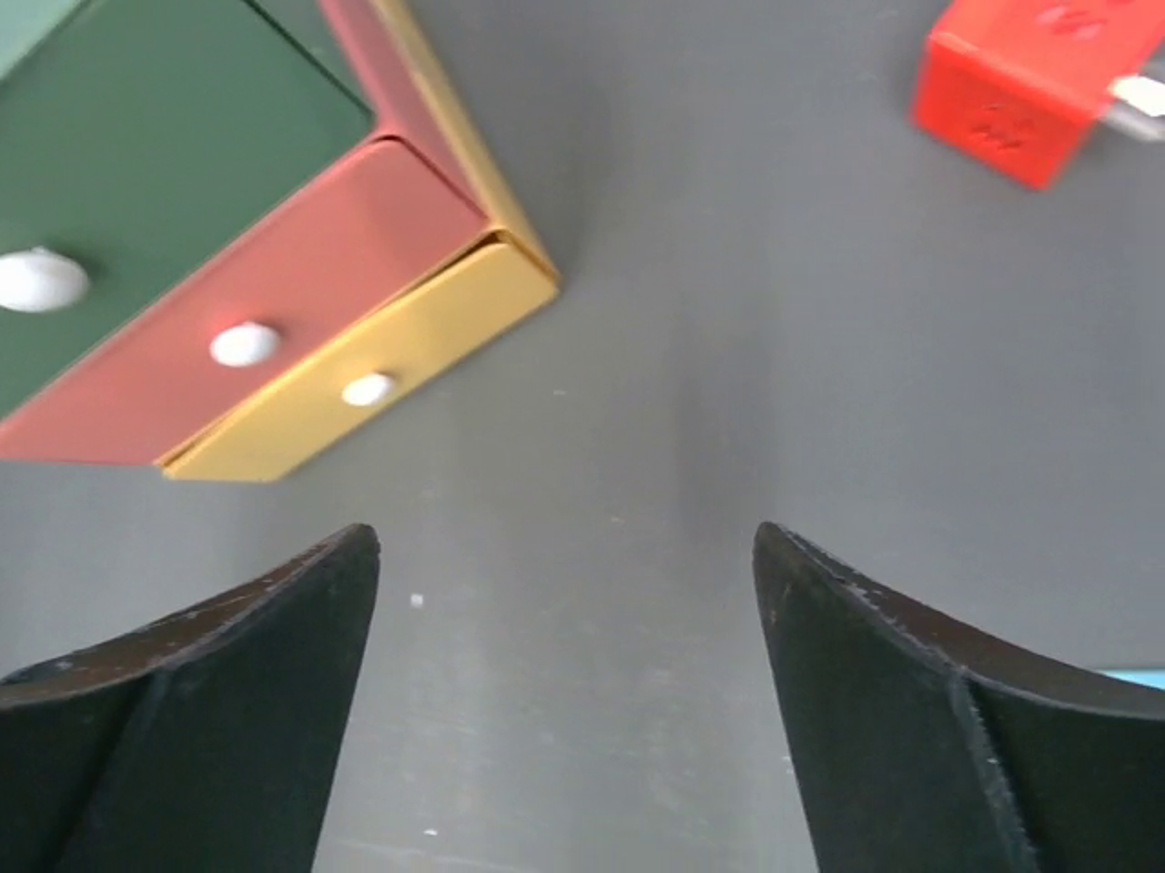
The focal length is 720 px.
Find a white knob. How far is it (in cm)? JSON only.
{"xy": [42, 280], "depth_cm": 17.9}
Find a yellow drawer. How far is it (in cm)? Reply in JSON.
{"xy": [496, 286], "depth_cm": 29.5}
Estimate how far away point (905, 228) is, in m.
0.29
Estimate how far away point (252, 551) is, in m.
0.38
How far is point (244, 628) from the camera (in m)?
0.09
